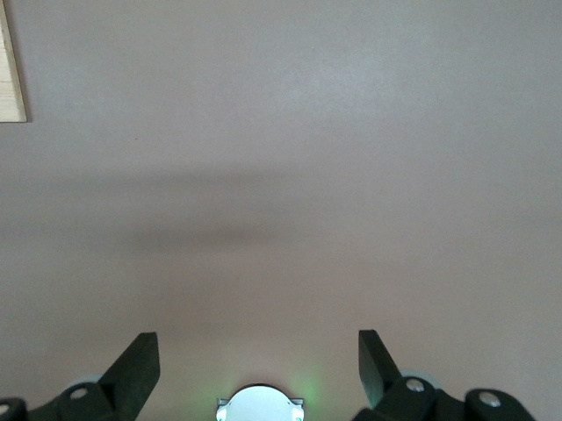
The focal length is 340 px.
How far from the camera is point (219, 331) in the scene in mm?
691

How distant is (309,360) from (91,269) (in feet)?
1.557

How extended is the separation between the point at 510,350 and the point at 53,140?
3.214 feet

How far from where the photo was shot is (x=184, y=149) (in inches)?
23.51

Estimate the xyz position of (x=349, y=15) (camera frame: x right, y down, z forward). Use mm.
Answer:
(106, -317, 543)

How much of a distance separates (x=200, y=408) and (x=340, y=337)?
34.9cm

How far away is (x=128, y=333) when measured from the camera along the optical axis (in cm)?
69.1

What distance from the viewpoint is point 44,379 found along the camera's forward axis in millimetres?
719

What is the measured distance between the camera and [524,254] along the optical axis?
64.9 cm

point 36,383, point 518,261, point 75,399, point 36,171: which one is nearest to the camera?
point 75,399

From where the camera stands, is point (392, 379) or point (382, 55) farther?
point (382, 55)

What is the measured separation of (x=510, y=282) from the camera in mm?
664

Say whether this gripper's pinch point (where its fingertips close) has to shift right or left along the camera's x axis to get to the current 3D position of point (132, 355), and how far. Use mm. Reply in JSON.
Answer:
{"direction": "left", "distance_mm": 47}

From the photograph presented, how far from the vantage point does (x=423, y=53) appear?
558 millimetres

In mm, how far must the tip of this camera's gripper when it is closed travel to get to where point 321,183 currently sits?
470

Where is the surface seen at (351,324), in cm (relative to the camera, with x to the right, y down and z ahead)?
(13.9, 22.8, 68.7)

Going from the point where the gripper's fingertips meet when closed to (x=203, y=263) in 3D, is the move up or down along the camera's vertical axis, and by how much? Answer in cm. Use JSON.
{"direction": "down", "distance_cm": 3.9}

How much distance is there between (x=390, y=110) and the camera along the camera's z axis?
0.581 meters

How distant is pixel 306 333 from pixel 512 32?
64.9 cm

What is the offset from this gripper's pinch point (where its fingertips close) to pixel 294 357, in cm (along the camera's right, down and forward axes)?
(3.5, 24.5, 54.4)

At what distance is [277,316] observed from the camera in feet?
2.238

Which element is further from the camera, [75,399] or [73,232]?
[73,232]

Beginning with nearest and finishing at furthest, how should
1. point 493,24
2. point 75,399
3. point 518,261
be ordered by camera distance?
point 75,399 → point 493,24 → point 518,261

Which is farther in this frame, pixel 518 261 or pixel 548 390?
pixel 548 390

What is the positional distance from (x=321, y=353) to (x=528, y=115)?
0.589 m

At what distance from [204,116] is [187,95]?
0.143ft

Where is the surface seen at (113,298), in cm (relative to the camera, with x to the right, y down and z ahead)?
(-33.7, 17.3, 67.1)
